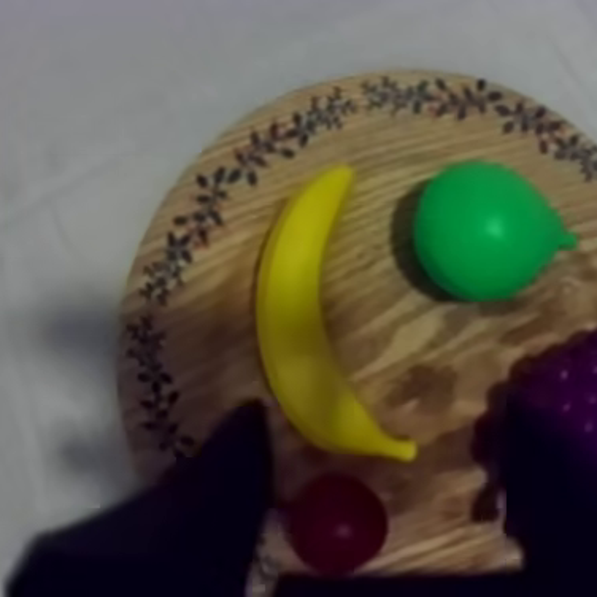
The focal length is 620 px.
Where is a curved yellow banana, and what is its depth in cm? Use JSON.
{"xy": [297, 326], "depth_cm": 29.5}
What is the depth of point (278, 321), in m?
0.295
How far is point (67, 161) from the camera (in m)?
0.325
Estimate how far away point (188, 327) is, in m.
0.316
